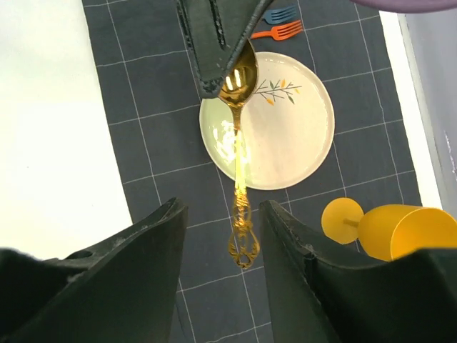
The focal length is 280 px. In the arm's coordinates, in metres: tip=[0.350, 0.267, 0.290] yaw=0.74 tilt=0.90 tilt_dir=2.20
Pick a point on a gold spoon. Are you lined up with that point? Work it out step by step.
Gold spoon: pixel (238, 87)
Where the gripper would land, going straight down: (200, 186)
Offset right in the picture ~ 0.018 m
Offset up in the picture ~ 0.079 m
Picture right, in the arm's axes = (cos(yaw), sin(yaw)) = (cos(0.74), sin(0.74)) = (0.738, 0.674)
Picture up, in the arm's axes = (-sin(yaw), cos(yaw)) = (-0.674, 0.738)
Move = offset right * picture right + offset up * picture up = 0.018 * (0.738, 0.674) + 0.079 * (-0.674, 0.738) = (-0.040, 0.070) m
Target = tip + move = (0.350, 0.267) + (-0.040, 0.070) = (0.310, 0.337) m
Length of the move = sqrt((-0.040)**2 + 0.070**2) = 0.081 m
Lined up (within 0.02 m)? 0.081 >= 0.02, so no
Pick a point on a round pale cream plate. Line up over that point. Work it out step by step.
Round pale cream plate: pixel (288, 118)
Where the gripper would land, going straight down: (200, 186)
Offset right in the picture ~ 0.135 m
Offset up in the picture ~ 0.106 m
Picture right, in the arm's axes = (cos(yaw), sin(yaw)) = (cos(0.74), sin(0.74)) = (0.738, 0.674)
Picture up, in the arm's axes = (-sin(yaw), cos(yaw)) = (-0.674, 0.738)
Move = offset right * picture right + offset up * picture up = 0.135 * (0.738, 0.674) + 0.106 * (-0.674, 0.738) = (0.028, 0.169) m
Target = tip + move = (0.350, 0.267) + (0.028, 0.169) = (0.378, 0.436) m
Length of the move = sqrt(0.028**2 + 0.169**2) = 0.171 m
Lined up already (within 0.02 m)? 0.171 >= 0.02, so no
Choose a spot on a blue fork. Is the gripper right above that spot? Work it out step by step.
Blue fork: pixel (275, 17)
Where the gripper would land, going straight down: (200, 186)
Offset right in the picture ~ 0.115 m
Offset up in the picture ~ 0.267 m
Picture right, in the arm's axes = (cos(yaw), sin(yaw)) = (cos(0.74), sin(0.74)) = (0.738, 0.674)
Picture up, in the arm's axes = (-sin(yaw), cos(yaw)) = (-0.674, 0.738)
Move = offset right * picture right + offset up * picture up = 0.115 * (0.738, 0.674) + 0.267 * (-0.674, 0.738) = (-0.095, 0.275) m
Target = tip + move = (0.350, 0.267) + (-0.095, 0.275) = (0.255, 0.542) m
Length of the move = sqrt((-0.095)**2 + 0.275**2) = 0.291 m
Lined up (within 0.02 m)? 0.291 >= 0.02, so no
